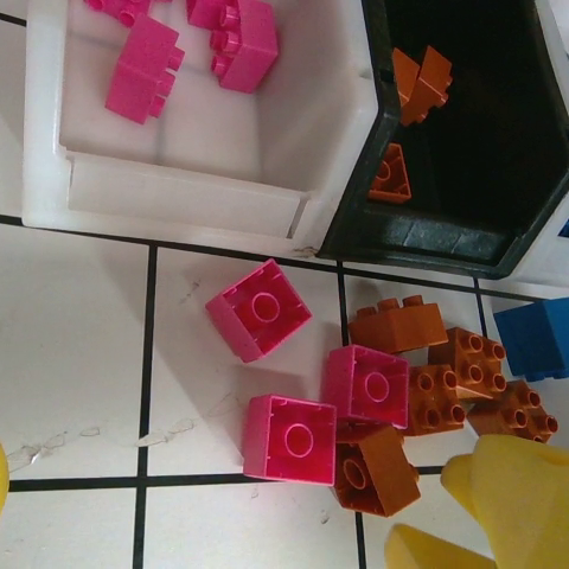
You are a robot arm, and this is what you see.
1. Horizontally in the image, which side of the black tray at (434, 231) is the gripper on?
Left.
2. Should the gripper be moved down or up in the picture so that it moves toward the white tray at (174, 196)?
Up.
3. Locate the white tray at (174, 196) first; is the black tray at (434, 231) on its left or right side in the image?
Right.
4. After the gripper moves 200 millimeters in its pointing direction, are the fingertips beyond the point level with the white tray at (174, 196)? Return a boolean.
True
